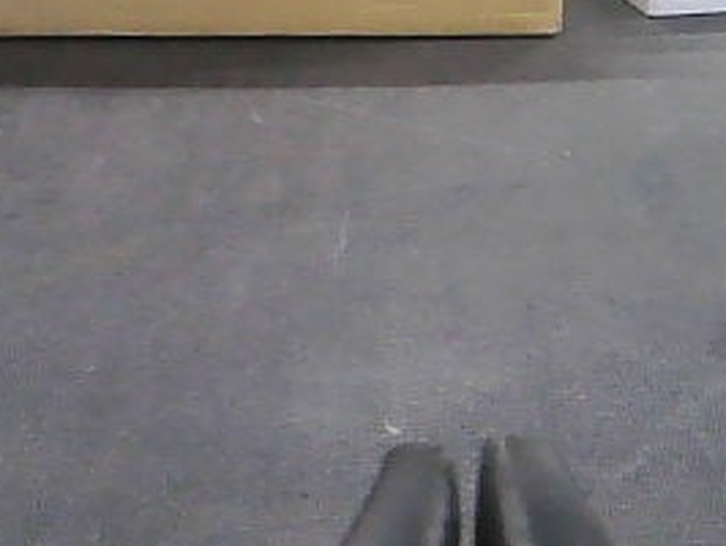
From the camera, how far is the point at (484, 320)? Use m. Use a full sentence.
Along the camera's viewing axis, the point at (484, 320) is 0.553 m out.
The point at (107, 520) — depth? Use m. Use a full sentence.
The range from the camera to the point at (107, 520) is 0.439 m.
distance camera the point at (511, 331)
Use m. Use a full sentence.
Measured from the camera, the point at (511, 331) is 0.542 m away.
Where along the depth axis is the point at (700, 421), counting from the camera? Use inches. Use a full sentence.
The camera sees the point at (700, 421) at a depth of 18.6 in.
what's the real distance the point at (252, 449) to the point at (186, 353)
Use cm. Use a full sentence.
The point at (252, 449) and the point at (186, 353) are 8.0 cm apart.
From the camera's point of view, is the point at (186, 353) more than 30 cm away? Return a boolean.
true
